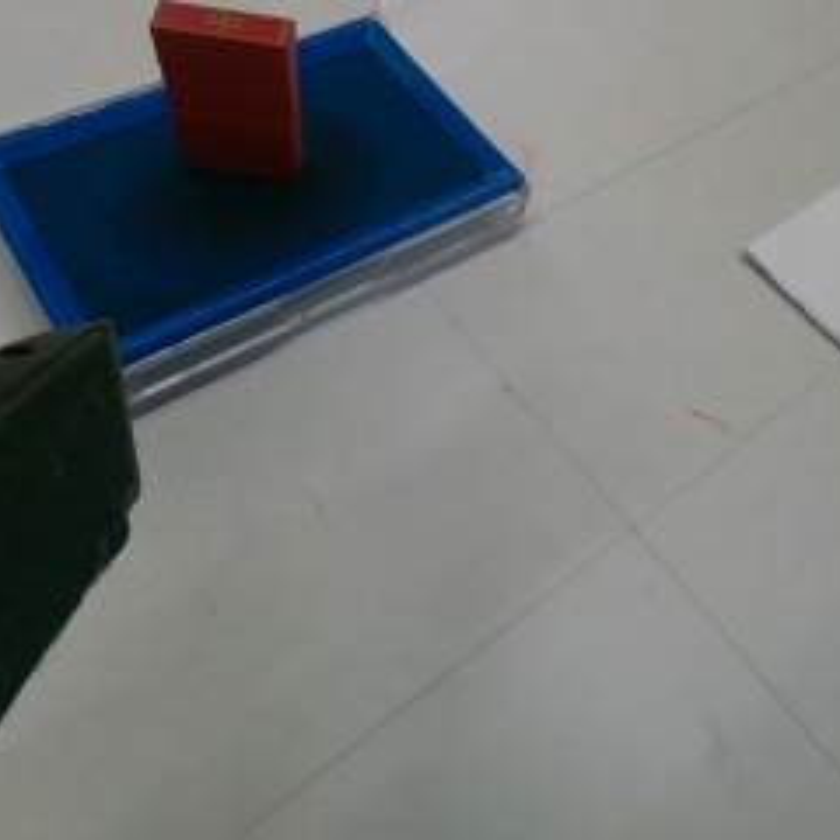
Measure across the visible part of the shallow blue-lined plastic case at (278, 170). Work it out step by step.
Actual size ≈ 13.0 cm
Edge pixels: (33, 289), (440, 93)
Size in the image = √((440 − 33)² + (289 − 93)²) = 452 px
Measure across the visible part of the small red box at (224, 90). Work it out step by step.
Actual size ≈ 3.2 cm
Edge pixels: (170, 94), (295, 86)
Size in the image = √((295 − 170)² + (94 − 86)²) = 125 px
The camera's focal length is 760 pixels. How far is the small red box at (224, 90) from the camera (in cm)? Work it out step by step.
Distance = focal length × actual size ÷ size in the image = 760 × 3.2 ÷ 125 = 19.5 cm
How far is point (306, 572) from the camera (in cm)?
17.5
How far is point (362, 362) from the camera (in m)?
0.204
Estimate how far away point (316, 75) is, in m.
0.234
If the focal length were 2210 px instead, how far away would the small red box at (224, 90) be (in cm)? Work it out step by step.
Distance = focal length × actual size ÷ size in the image = 2210 × 3.2 ÷ 125 = 56.6 cm
